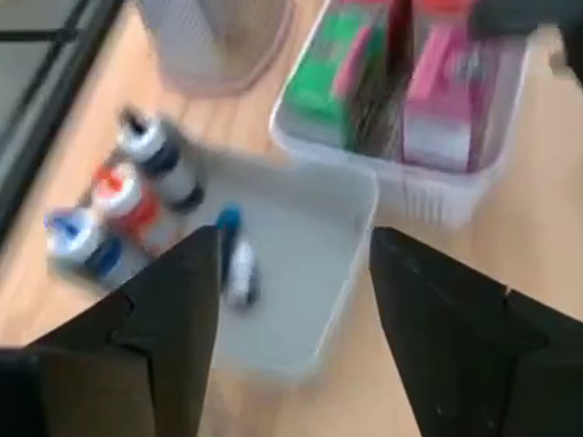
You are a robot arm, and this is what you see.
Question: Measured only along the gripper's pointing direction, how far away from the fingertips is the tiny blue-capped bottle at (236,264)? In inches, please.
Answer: Roughly 9.3 in ahead of the tips.

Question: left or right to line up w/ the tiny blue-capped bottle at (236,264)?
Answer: For the tiny blue-capped bottle at (236,264), it's left.

